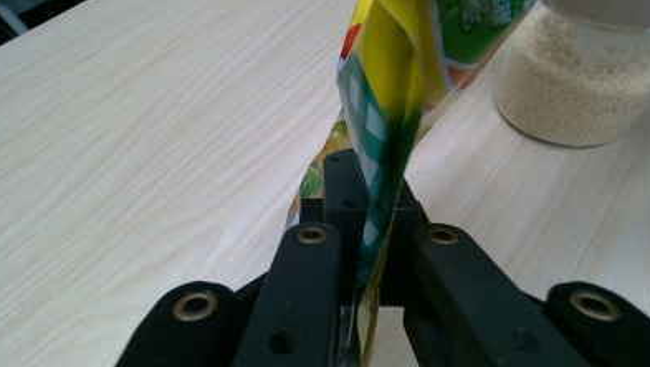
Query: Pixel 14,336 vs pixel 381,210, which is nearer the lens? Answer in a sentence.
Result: Of pixel 14,336 and pixel 381,210, the camera is closer to pixel 381,210.
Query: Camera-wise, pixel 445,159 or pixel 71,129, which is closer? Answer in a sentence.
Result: For pixel 445,159 versus pixel 71,129, closer to the camera is pixel 445,159.
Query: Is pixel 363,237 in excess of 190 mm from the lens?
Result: no
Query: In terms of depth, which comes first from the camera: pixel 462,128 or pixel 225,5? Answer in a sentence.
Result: Between pixel 462,128 and pixel 225,5, the one closer to the camera is pixel 462,128.
